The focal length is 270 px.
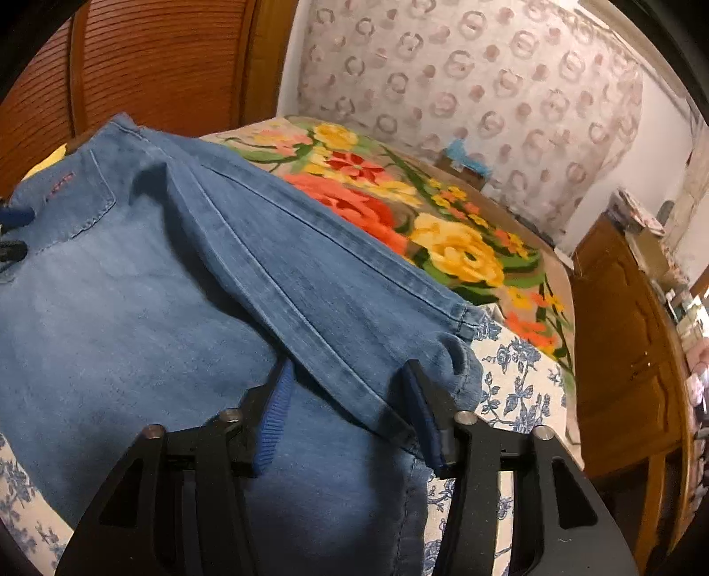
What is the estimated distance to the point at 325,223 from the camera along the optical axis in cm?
17.4

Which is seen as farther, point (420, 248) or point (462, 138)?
point (462, 138)

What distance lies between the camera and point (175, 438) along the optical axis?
2.49 inches

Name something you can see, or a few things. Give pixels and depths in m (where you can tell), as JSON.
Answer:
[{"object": "jeans", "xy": [177, 310], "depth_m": 0.117}, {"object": "bright flowered blanket", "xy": [443, 239], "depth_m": 0.732}, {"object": "wooden cabinet", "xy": [621, 332]}]

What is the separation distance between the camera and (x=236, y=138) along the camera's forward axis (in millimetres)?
774

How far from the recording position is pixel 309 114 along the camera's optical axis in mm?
1742

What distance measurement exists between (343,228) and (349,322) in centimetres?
7.5

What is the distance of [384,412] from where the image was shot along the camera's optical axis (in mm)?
111

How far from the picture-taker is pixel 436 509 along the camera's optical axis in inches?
3.97

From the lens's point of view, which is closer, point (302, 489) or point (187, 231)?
point (302, 489)

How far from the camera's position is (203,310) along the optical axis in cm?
12.3

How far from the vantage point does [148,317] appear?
0.351 feet

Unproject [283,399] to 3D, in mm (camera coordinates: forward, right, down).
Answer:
(96, -24, 40)

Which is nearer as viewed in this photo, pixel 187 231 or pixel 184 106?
pixel 187 231

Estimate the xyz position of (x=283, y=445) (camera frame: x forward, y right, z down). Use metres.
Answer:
(0.096, -0.026, 0.062)

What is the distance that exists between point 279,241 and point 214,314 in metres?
0.052

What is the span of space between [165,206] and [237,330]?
102 mm

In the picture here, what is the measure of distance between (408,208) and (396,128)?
1.148 m
